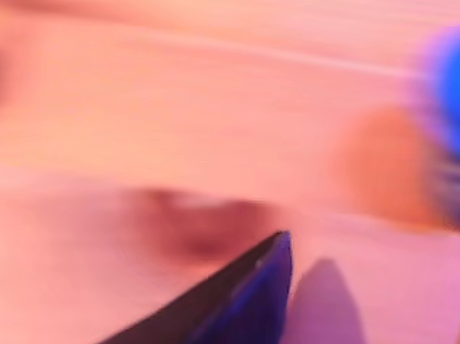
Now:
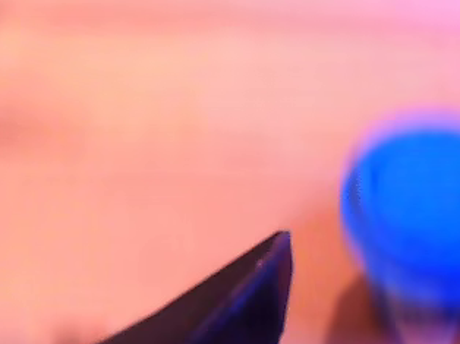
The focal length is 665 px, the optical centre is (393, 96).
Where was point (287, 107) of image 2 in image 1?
[358, 20]
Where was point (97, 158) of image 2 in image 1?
[174, 45]
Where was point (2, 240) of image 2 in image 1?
[81, 107]
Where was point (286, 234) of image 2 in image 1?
on the gripper
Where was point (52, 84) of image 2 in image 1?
out of view
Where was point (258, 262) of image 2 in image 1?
on the gripper
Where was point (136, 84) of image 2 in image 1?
out of view
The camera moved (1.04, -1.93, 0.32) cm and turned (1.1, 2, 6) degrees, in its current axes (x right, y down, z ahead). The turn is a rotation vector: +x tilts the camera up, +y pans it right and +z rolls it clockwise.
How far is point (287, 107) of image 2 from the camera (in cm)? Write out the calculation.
In image 1: (358, 20)
Lens distortion: small
Corrected for the turn = (358, 20) rotated by (-1.1, -2, -6) degrees = (328, 38)
Shift in y = 38 - 107 = -69 px
Pixels from centre = 38 - 96 = -58 px
Depth = (focal length * move down - pixels from centre * move ahead) / shift = (665 * (-1.93) - (-58) * 0.32) / (-69) = (-1283.45 - (-18.56)) / (-69) = -1264.89 / (-69) = 18.3 cm
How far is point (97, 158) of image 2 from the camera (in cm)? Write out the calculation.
In image 1: (174, 45)
Lens distortion: small
Corrected for the turn = (174, 45) rotated by (-1.1, -2, -6) degrees = (145, 82)
Shift in y = 82 - 158 = -76 px
Pixels from centre = 82 - 96 = -14 px
Depth = (focal length * move down - pixels from centre * move ahead) / shift = (665 * (-1.93) - (-14) * 0.32) / (-76) = (-1283.45 - (-4.48)) / (-76) = -1278.97 / (-76) = 16.8 cm
